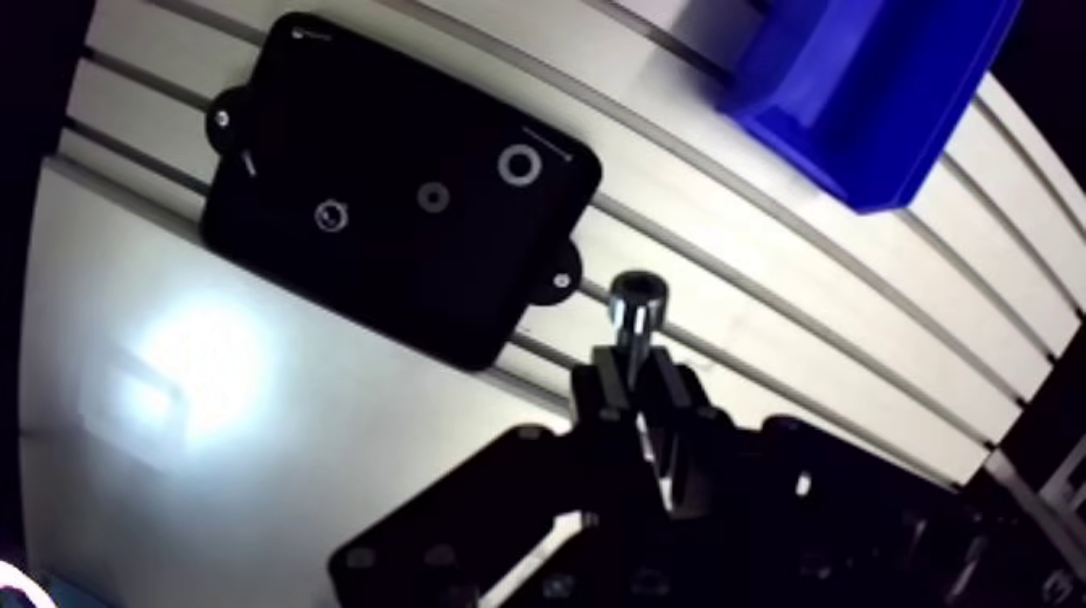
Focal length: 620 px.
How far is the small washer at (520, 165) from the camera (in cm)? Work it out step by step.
True size ≈ 2.4 cm
Opposite edges: (498, 165), (542, 165)
Size in pixels = 542 − 498 = 44 px
Depth = focal length × true size / size in pixels = 620 × 2.4 / 44 = 33.8 cm
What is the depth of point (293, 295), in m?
0.360
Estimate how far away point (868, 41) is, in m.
0.309
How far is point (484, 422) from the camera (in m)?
0.401
